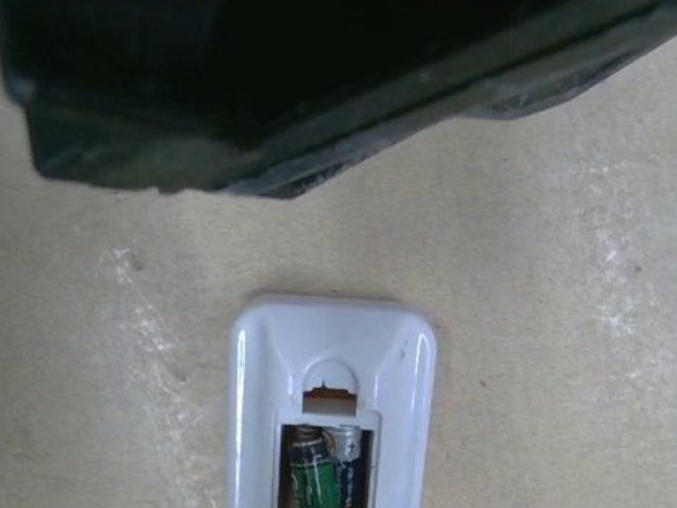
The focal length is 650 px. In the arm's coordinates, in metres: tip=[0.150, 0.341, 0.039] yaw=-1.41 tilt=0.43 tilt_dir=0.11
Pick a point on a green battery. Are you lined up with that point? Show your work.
Green battery: pixel (312, 467)
Spot straight below the gripper: (331, 458)
Gap right in the picture ≈ -0.004 m
Gap up in the picture ≈ -0.002 m
Picture right, in the arm's axes = (cos(yaw), sin(yaw)) = (cos(-1.41), sin(-1.41)) = (0.160, -0.987)
Picture up, in the arm's axes = (-sin(yaw), cos(yaw)) = (0.987, 0.160)
Move = gap right × picture right + gap up × picture up = -0.004 × (0.160, -0.987) + (-0.002) × (0.987, 0.160) = (-0.003, 0.004) m
Target = tip + move = (0.150, 0.341) + (-0.003, 0.004) = (0.147, 0.345) m
Distance to move = √((-0.003)² + 0.004²) = 0.005 m
Lined up (within 0.02 m)? 0.005 < 0.02, so yes
